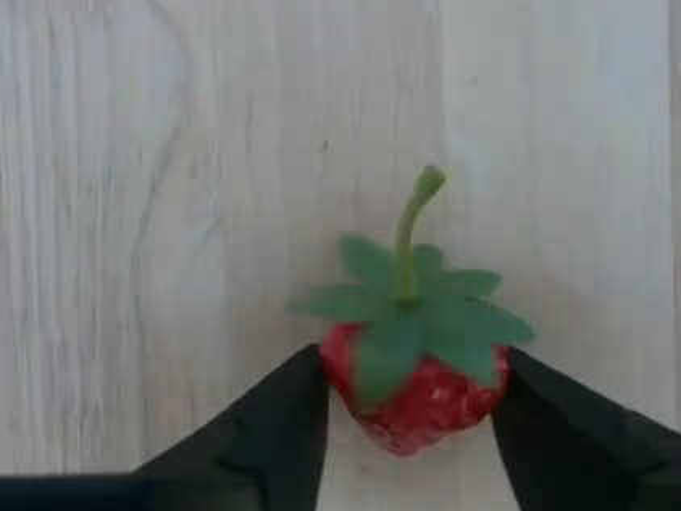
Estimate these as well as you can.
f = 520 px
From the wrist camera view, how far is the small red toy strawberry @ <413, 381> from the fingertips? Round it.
2 cm
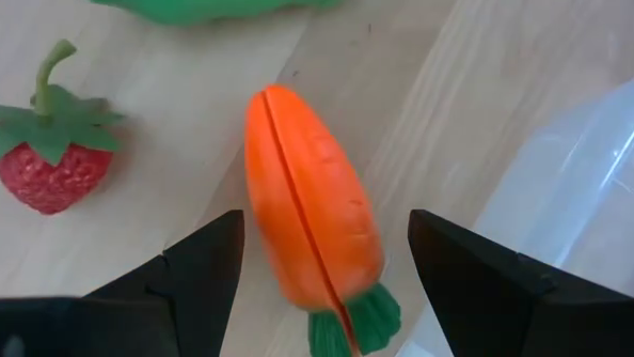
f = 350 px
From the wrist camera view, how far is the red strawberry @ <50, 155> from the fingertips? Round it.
8 cm
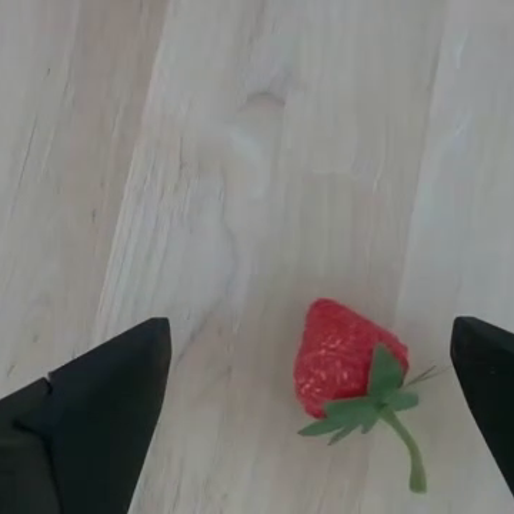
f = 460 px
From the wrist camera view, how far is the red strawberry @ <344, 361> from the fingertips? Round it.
2 cm
